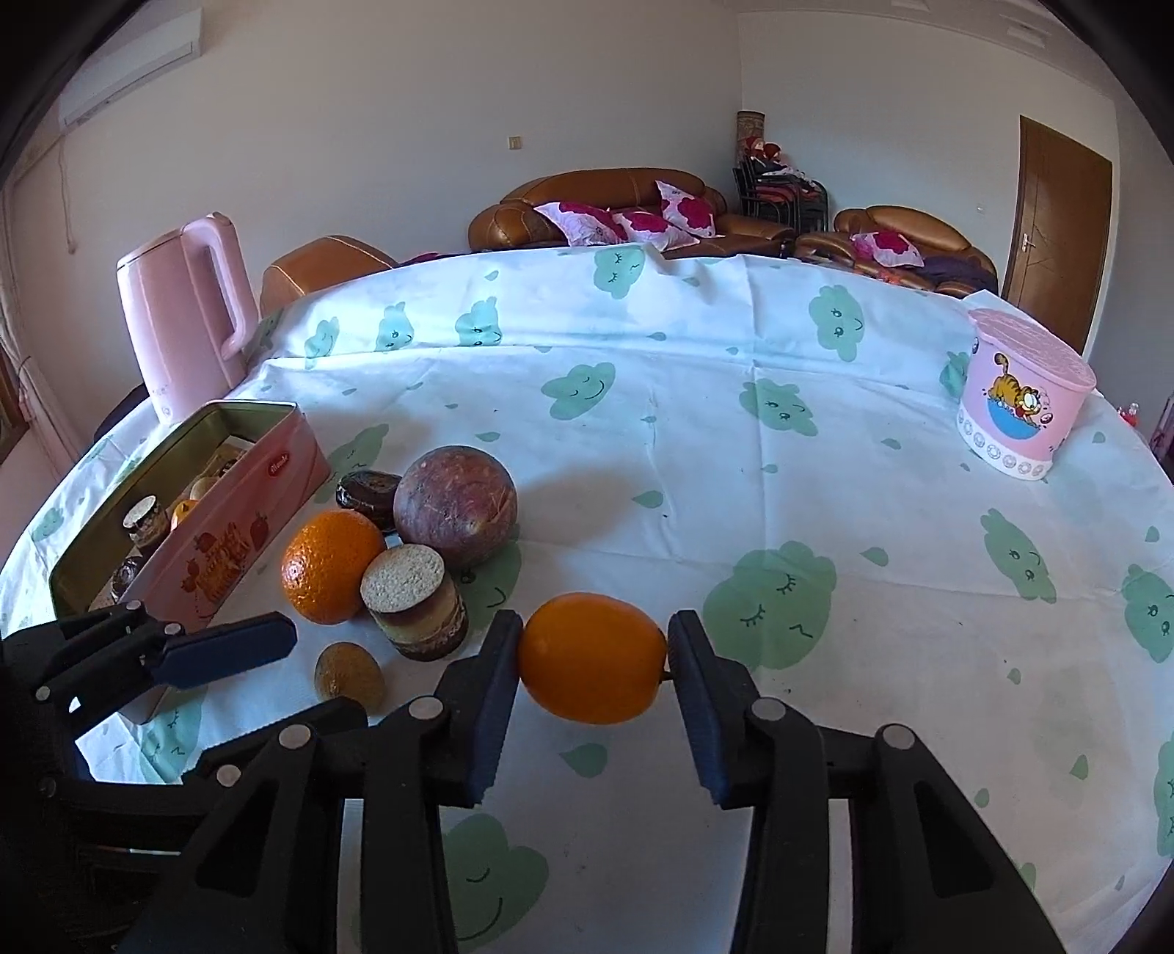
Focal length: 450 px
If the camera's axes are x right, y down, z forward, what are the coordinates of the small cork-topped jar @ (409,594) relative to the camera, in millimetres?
(-60, 29, 137)

